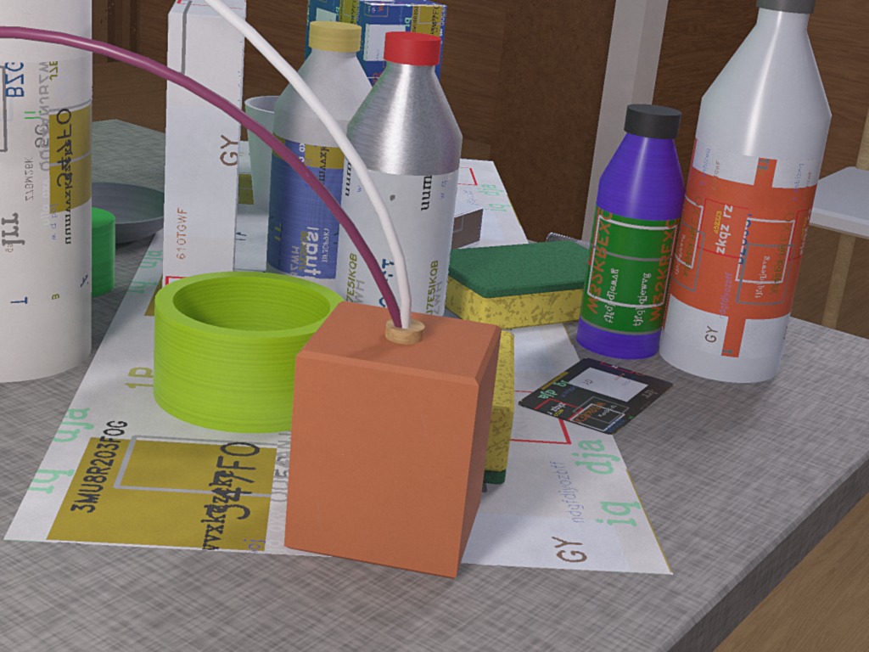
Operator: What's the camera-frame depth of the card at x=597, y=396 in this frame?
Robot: 66.8 centimetres from the camera.
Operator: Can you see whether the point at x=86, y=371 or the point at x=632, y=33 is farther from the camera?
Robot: Probably the point at x=632, y=33.
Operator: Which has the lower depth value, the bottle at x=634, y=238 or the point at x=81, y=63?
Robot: The point at x=81, y=63 is the nearer one.
